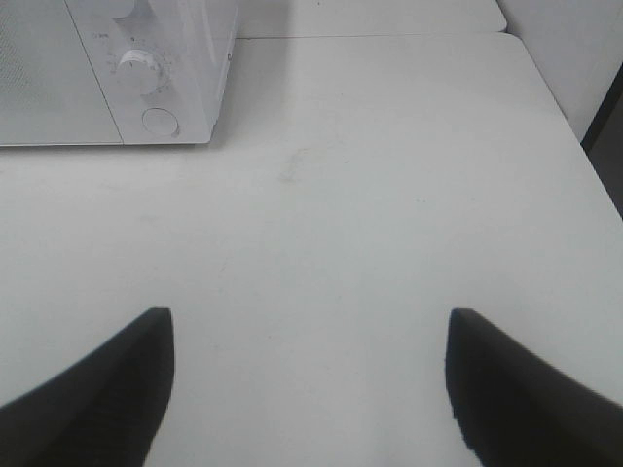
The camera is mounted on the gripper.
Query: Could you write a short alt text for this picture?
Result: A mostly bare, pale surface with a grey object bearing round features at the upper left and two dark, blurry gripper tips at the bottom.
Query: How far would I have to move to get from the spot at pixel (x=138, y=235) to the point at pixel (x=137, y=63) in a straight line?
Result: approximately 15.5 centimeters
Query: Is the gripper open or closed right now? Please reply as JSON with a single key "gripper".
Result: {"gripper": "open"}
Query: Which one is deeper in the image, the spot at pixel (x=397, y=352) or the spot at pixel (x=138, y=235)?
Result: the spot at pixel (x=138, y=235)
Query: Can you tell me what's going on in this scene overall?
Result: The view is dominated by a plain, pale surface with nothing resting in the middle of it. Part of a grey, boxy object with two round shapes on its front, like a knob or button, shows at the upper left. Two dark, out-of-focus gripper tips come in from the bottom corners.
